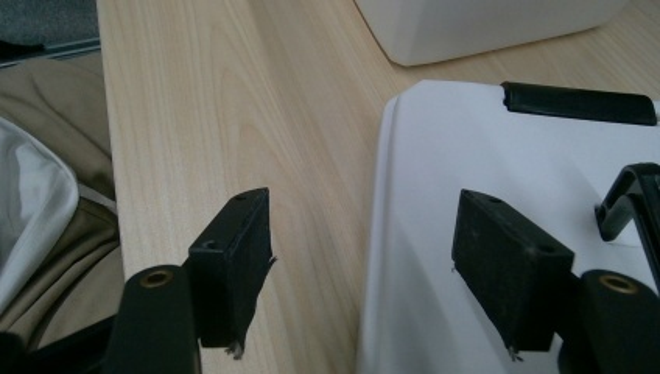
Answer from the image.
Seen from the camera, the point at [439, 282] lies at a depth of 12 centimetres.
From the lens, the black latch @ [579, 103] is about 16 centimetres away.
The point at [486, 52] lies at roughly 22 centimetres from the camera.
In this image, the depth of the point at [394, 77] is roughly 20 centimetres.
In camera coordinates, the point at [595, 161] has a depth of 15 centimetres.
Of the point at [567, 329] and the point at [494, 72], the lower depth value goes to the point at [567, 329].
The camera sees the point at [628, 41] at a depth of 22 centimetres.
